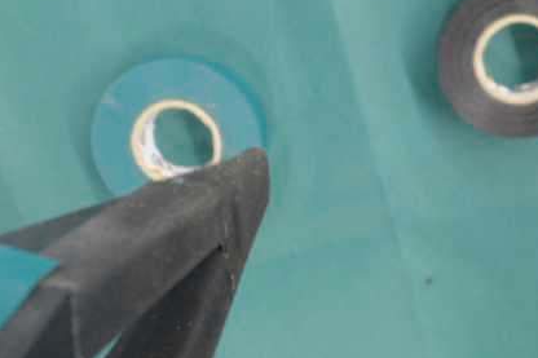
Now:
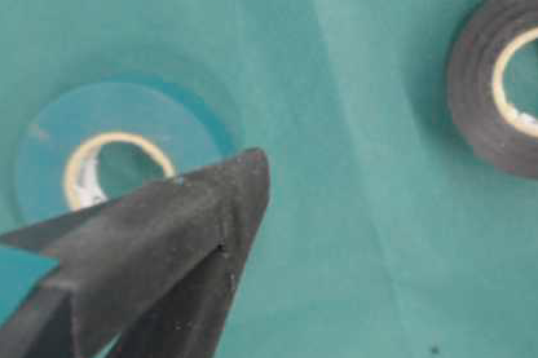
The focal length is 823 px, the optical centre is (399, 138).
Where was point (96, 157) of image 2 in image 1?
[154, 121]
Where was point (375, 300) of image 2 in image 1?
[380, 239]
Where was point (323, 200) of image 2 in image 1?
[338, 157]
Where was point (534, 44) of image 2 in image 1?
[508, 29]
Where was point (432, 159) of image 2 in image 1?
[426, 123]
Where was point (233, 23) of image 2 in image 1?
[264, 13]
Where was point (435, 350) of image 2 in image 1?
[429, 281]
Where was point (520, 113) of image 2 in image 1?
[497, 85]
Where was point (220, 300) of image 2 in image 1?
on the gripper
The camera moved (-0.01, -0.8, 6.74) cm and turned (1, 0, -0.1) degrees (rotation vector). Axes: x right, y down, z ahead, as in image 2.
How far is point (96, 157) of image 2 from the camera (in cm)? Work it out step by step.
Same point in image 1: (154, 121)
Lens distortion: small
Corrected for the turn = (154, 121) rotated by (-1, 0, 0.1) degrees = (154, 135)
Parallax in x = 154 − 96 = 58 px
Pixels from centre = 154 − 399 = -245 px
Depth = (focal length × move right − pixels from centre × move ahead) ÷ parallax = (823 × (-0.01) − (-245) × 6.74) ÷ 58 = (-8.23 − (-1651.3)) ÷ 58 = 1643.07 ÷ 58 = 28.3 cm
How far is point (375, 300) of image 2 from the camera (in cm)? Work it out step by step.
Same point in image 1: (380, 239)
Lens distortion: small
Corrected for the turn = (380, 239) rotated by (-1, 0, 0.1) degrees = (380, 254)
Parallax in y = 254 − 300 = -46 px
Pixels from centre = 254 − 138 = 116 px
Depth = (focal length × move down − pixels from centre × move ahead) ÷ parallax = (823 × (-0.8) − 116 × 6.74) ÷ (-46) = (-658.4 − 781.84) ÷ (-46) = -1440.24 ÷ (-46) = 31.3 cm
